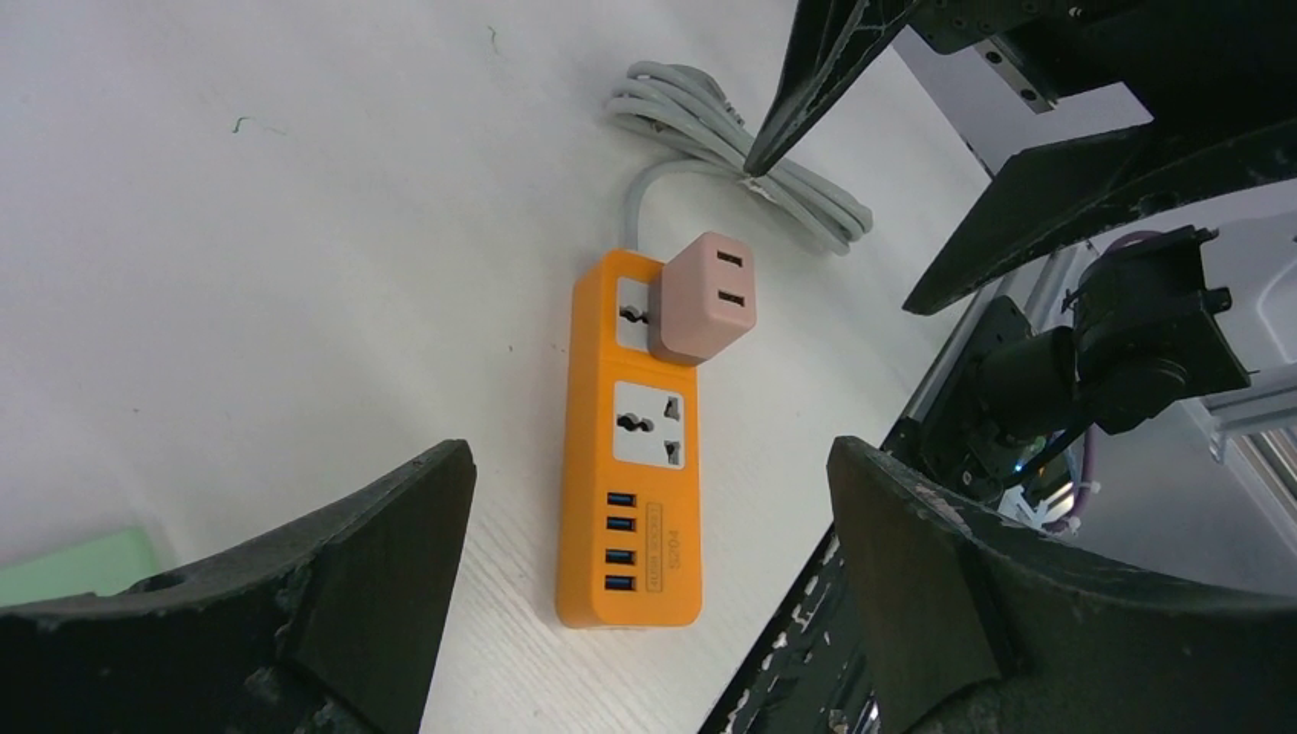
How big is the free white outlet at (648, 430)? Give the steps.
True size ≈ 3.2 cm
Edge pixels: (647, 464), (651, 389)
Apparent size = √((651 − 647)² + (464 − 389)²) = 75 px
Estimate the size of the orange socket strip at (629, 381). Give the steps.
True size ≈ 15.6 cm
Edge pixels: (629, 251), (629, 624)
Apparent size = 624 − 251 = 373 px
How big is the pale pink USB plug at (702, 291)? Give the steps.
True size ≈ 5.2 cm
Edge pixels: (702, 234), (702, 361)
Apparent size = 361 − 234 = 127 px
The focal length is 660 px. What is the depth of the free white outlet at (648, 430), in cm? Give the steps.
Depth = focal length × true size / apparent size = 660 × 3.2 / 75 = 28.2 cm
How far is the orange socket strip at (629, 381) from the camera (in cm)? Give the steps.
Depth = focal length × true size / apparent size = 660 × 15.6 / 373 = 27.6 cm
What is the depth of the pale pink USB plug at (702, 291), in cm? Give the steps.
Depth = focal length × true size / apparent size = 660 × 5.2 / 127 = 27.0 cm
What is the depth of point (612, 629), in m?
0.246
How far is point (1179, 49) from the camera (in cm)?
17.9
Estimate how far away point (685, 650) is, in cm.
28.1
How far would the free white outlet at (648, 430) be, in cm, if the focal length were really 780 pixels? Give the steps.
Depth = focal length × true size / apparent size = 780 × 3.2 / 75 = 33.3 cm
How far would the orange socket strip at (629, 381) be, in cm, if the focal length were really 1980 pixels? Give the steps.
Depth = focal length × true size / apparent size = 1980 × 15.6 / 373 = 82.8 cm
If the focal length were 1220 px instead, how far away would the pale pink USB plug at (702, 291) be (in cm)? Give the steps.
Depth = focal length × true size / apparent size = 1220 × 5.2 / 127 = 50.0 cm
